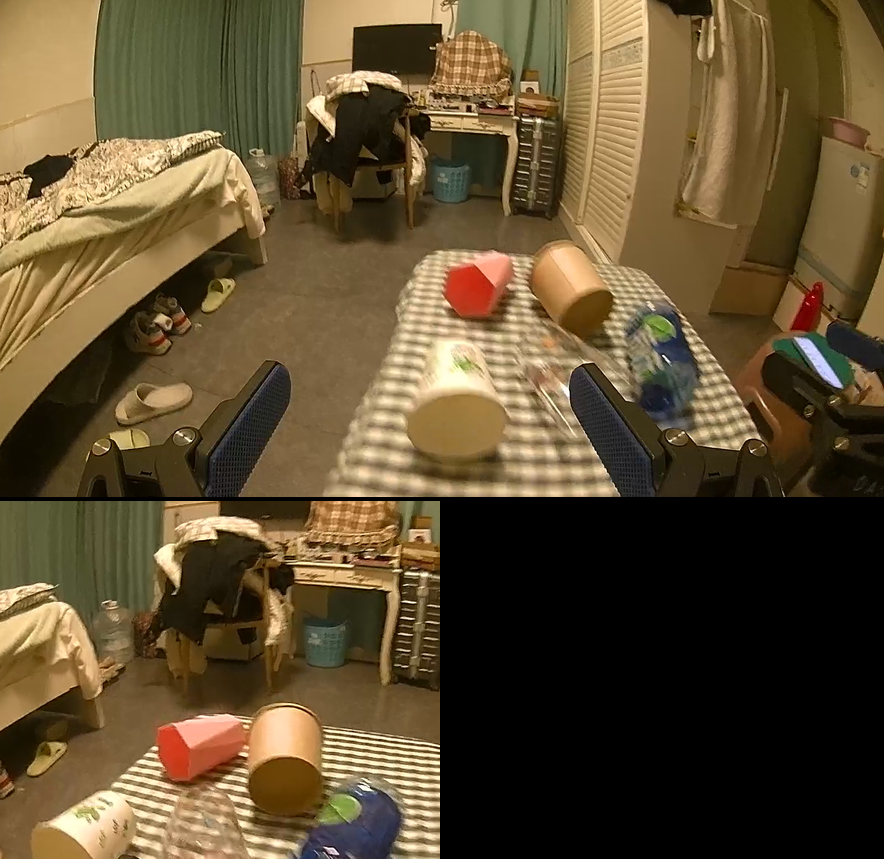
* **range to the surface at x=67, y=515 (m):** 3.31
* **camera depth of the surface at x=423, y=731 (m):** 1.62
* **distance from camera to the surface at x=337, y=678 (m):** 2.36
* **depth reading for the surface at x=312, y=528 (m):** 2.44
